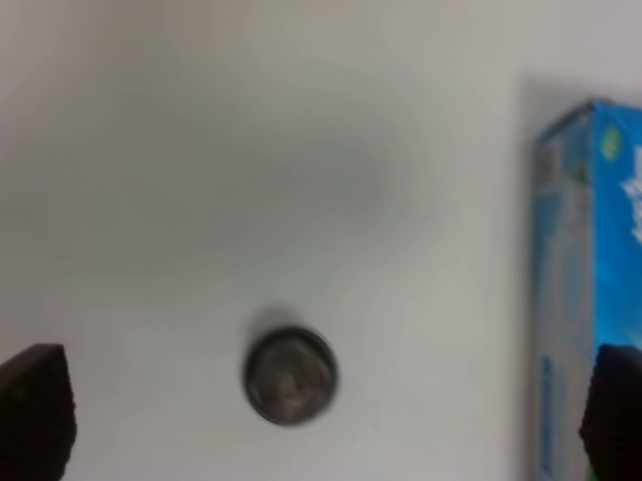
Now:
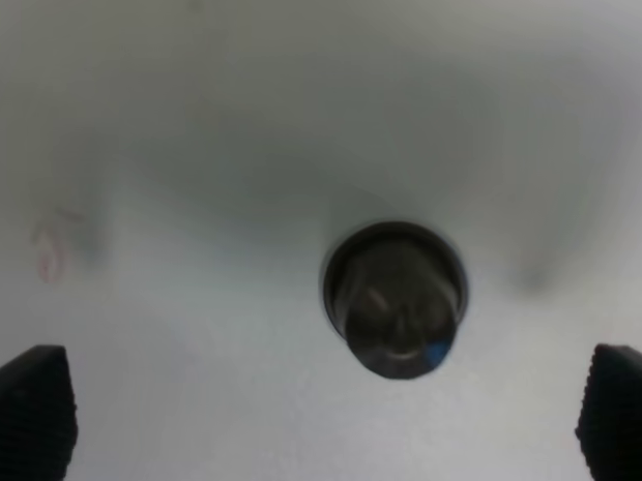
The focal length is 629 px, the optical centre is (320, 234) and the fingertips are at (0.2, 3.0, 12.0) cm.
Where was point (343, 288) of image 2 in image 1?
[256, 371]
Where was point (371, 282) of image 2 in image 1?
[272, 360]
